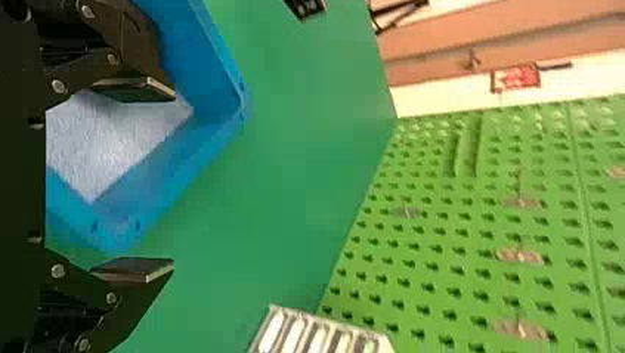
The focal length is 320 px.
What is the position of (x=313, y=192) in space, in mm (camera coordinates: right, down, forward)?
(3, 36, 702)

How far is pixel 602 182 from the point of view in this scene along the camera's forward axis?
0.680 meters

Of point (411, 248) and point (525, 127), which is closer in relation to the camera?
point (411, 248)

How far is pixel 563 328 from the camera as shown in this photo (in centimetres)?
51.2

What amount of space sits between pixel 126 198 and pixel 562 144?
0.959 metres

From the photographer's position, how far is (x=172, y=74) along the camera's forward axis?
1.311 feet

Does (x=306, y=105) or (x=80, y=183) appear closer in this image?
(x=80, y=183)

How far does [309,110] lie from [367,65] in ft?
1.193

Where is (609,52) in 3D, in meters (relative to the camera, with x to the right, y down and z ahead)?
(1.135, -0.475, 1.211)

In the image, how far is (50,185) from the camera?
22.2cm

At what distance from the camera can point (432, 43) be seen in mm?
1806

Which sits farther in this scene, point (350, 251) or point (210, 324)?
point (350, 251)

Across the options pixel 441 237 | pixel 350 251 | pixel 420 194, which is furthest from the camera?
pixel 420 194

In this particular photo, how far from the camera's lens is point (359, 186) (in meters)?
0.896

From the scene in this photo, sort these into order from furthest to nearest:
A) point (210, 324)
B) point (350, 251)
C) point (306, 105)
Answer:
point (350, 251), point (306, 105), point (210, 324)

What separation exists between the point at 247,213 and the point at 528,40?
1.612 m

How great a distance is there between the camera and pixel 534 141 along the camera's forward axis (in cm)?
84.4

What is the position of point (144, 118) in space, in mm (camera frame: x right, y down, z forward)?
(-195, -67, 368)

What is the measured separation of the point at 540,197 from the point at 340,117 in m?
0.492

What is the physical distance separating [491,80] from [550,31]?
43.5 cm

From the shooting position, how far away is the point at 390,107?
1.121 meters

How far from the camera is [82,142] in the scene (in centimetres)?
31.3

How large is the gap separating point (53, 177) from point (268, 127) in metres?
0.377
